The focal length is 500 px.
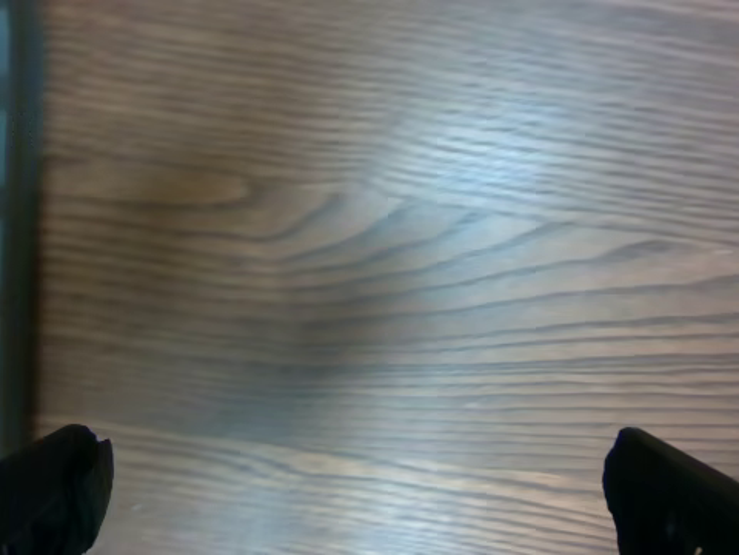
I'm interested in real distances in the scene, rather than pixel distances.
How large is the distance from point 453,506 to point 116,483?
168 millimetres

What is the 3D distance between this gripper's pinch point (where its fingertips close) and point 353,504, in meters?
0.17

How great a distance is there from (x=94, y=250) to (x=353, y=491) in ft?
0.55

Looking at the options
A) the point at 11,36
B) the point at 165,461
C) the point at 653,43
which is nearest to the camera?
the point at 11,36

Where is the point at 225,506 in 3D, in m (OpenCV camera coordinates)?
(-0.072, 0.114, 0.244)

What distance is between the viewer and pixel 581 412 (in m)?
0.24

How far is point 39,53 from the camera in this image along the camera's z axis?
0.20m

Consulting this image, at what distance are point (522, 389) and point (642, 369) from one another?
57mm

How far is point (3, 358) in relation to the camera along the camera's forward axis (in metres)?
0.19

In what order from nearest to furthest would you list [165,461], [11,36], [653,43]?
[11,36]
[653,43]
[165,461]

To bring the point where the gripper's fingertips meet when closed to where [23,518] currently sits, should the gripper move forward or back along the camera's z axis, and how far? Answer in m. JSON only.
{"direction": "back", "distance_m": 0.025}

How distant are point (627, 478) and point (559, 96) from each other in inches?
6.79

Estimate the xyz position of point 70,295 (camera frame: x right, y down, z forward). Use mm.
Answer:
(-138, 8, 221)

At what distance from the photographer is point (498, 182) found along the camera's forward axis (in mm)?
222

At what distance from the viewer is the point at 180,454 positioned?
238 millimetres

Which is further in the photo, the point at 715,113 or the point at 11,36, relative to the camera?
the point at 715,113

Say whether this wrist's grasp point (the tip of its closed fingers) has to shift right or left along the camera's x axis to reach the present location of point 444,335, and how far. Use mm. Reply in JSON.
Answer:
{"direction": "right", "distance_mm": 41}

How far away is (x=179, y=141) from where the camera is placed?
0.21 m

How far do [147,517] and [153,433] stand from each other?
0.05m

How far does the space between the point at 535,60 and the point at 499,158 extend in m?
0.04

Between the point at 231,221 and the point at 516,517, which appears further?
the point at 516,517

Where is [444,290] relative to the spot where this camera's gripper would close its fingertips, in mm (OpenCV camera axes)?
(40, -28, 134)

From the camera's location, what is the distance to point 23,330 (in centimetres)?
21.3

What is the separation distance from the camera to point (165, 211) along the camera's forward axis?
0.22m

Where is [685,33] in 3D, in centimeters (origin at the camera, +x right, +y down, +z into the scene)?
(13.1, -10.1, 21.4)

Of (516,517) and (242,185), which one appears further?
(516,517)

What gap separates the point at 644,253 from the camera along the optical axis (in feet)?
0.76
